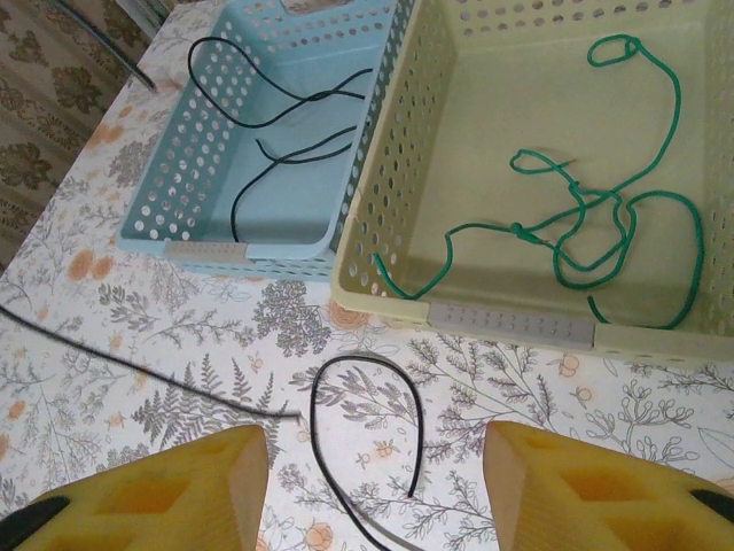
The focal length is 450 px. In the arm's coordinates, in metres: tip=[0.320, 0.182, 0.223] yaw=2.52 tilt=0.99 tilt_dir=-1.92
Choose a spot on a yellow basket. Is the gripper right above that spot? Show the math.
Yellow basket: pixel (390, 195)
Spot straight below the gripper: (505, 488)
Gap right in the picture ≈ -0.044 m
Gap up in the picture ≈ 0.186 m
Picture right, in the arm's axes = (cos(yaw), sin(yaw)) = (cos(2.52), sin(2.52)) = (-0.813, 0.582)
Picture up, in the arm's axes = (-sin(yaw), cos(yaw)) = (-0.582, -0.813)
Move = gap right × picture right + gap up × picture up = -0.044 × (-0.813, 0.582) + 0.186 × (-0.582, -0.813) = (-0.072, -0.177) m
Goal = tip + move = (0.320, 0.182) + (-0.072, -0.177) = (0.248, 0.005) m
Distance to move = √((-0.072)² + (-0.177)²) = 0.191 m
Lined up (within 0.02 m)? 0.191 ≥ 0.02, so no
